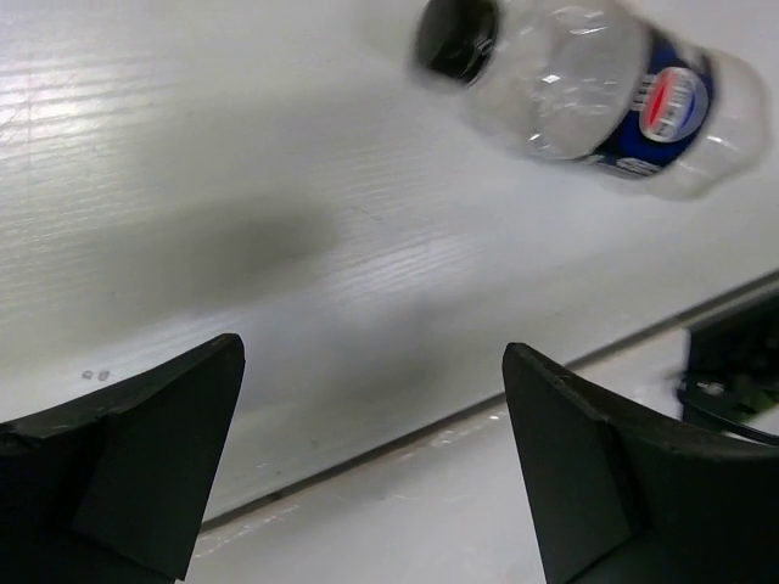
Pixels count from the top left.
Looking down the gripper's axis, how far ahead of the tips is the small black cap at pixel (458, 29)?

9.2 cm

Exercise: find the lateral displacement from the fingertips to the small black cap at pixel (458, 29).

2.9 cm to the right

